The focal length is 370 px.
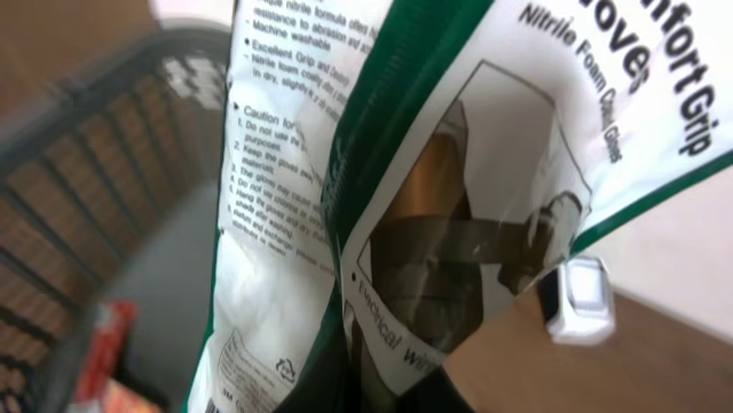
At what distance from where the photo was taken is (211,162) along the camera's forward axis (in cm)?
55.0

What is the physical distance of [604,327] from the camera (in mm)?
567

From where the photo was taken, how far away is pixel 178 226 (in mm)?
527

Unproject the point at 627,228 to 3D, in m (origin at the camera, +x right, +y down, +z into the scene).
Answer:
(0.400, 0.034, 0.573)

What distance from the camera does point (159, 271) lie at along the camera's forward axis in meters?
0.489

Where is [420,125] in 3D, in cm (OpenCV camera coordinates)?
(1.0, -1.6, 7.4)

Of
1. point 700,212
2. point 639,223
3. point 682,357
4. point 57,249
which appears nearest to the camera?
point 57,249

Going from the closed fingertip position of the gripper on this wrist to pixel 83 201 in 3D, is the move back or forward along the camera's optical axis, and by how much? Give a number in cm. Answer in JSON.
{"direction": "forward", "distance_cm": 28.4}

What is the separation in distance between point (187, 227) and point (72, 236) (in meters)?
0.152

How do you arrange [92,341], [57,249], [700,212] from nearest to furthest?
[57,249]
[92,341]
[700,212]

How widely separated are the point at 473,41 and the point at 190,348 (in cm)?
48.8

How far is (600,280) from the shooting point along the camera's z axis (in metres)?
0.585

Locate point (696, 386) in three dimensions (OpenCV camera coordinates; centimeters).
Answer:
(54.1, 29.6, 61.0)

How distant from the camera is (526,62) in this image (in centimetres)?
6.9

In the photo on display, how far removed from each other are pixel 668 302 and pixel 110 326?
87.6 centimetres

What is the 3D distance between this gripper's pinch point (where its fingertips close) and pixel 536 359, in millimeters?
582

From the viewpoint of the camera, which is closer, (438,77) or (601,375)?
(438,77)

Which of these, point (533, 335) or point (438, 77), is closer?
point (438, 77)

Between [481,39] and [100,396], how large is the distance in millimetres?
496

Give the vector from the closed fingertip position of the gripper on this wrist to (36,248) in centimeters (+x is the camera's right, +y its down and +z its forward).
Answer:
(-31.7, 0.6, 25.6)

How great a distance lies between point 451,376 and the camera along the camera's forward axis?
53.2 cm

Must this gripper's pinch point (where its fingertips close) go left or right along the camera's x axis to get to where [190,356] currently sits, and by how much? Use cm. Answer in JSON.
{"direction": "left", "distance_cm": 21.2}

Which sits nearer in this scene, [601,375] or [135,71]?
[135,71]

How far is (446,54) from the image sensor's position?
0.230 ft

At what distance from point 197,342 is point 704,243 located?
719 millimetres

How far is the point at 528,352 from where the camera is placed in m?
0.577

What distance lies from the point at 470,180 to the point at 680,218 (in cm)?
62.0
